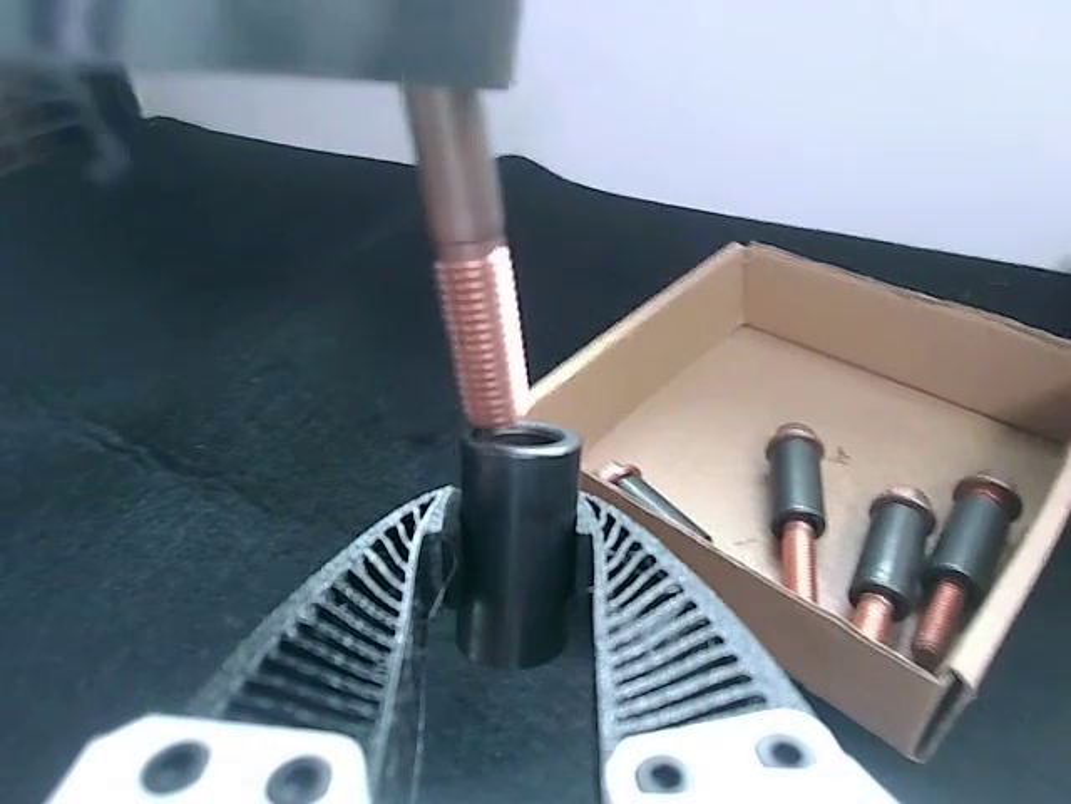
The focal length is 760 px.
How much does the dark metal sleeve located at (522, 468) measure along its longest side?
approx. 4.0 centimeters
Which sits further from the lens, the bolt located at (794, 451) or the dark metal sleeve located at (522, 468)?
the bolt
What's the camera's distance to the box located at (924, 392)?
approx. 31.4 centimeters
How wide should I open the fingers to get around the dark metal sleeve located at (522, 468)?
approx. 1.9 centimeters
